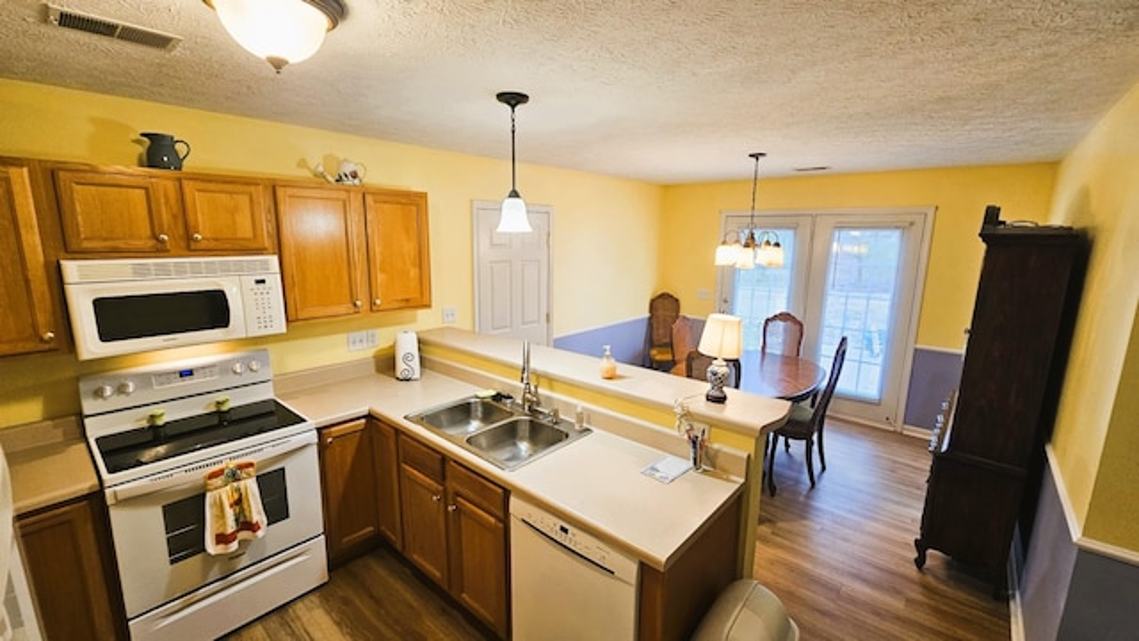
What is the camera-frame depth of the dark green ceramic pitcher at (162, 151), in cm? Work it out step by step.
Edge pixels: (144, 151), (191, 151)
Actual size across the line of sight ≈ 21.6 cm
Size in pixels = 191 − 144 = 47 px
Focal length ≈ 470 px
Depth = focal length × actual size ÷ size in pixels = 470 × 21.6 ÷ 47 = 216.0 cm
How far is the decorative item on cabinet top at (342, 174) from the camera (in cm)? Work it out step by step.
Edge pixels: (312, 168), (365, 175)
Actual size across the line of sight ≈ 31.6 cm
Size in pixels = √((365 − 312)² + (175 − 168)²) = 53 px
Depth = focal length × actual size ÷ size in pixels = 470 × 31.6 ÷ 53 = 280.2 cm
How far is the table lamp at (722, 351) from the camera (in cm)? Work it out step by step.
Edge pixels: (733, 314), (708, 402)
Actual size across the line of sight ≈ 38.3 cm
Size in pixels = √((733 − 708)² + (402 − 314)²) = 91 px
Depth = focal length × actual size ÷ size in pixels = 470 × 38.3 ÷ 91 = 197.8 cm
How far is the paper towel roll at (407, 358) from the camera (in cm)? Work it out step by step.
Edge pixels: (406, 330), (408, 381)
Actual size across the line of sight ≈ 32.9 cm
Size in pixels = √((408 − 406)² + (381 − 330)²) = 51 px
Depth = focal length × actual size ÷ size in pixels = 470 × 32.9 ÷ 51 = 303.2 cm
